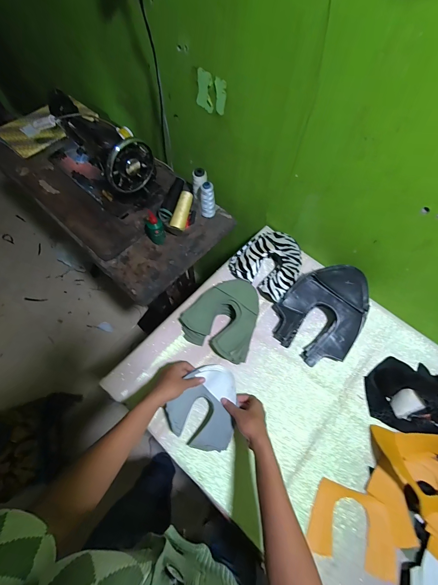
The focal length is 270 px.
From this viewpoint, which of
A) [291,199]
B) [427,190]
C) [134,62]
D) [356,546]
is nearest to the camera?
[427,190]

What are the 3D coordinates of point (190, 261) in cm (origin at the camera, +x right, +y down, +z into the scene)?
(-8.4, -8.9, 79.5)

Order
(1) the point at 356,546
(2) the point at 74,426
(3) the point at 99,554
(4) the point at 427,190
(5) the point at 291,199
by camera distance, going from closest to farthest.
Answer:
(3) the point at 99,554, (4) the point at 427,190, (1) the point at 356,546, (5) the point at 291,199, (2) the point at 74,426

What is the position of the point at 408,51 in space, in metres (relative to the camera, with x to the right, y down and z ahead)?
(0.253, -0.322, 0.364)

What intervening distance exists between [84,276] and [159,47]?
123.1cm

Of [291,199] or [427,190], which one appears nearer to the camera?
[427,190]

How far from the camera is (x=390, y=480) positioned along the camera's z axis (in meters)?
0.55

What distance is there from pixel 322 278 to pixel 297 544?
0.49 meters

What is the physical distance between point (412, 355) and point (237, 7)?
0.82 meters

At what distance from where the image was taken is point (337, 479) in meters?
0.56

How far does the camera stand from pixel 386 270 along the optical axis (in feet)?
2.08

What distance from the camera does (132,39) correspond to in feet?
2.38

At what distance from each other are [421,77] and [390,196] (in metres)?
0.19

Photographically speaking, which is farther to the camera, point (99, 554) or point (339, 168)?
point (339, 168)

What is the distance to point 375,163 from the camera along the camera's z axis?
0.49 meters

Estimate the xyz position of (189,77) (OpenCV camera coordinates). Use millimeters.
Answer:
(-72, -523, 666)

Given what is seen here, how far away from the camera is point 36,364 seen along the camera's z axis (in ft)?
4.89

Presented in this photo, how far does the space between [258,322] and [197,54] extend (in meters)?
0.63

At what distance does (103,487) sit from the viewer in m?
0.38

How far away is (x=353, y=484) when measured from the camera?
557 mm

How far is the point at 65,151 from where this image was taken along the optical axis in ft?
3.09

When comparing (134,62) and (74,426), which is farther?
(74,426)

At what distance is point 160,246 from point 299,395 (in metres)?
0.55
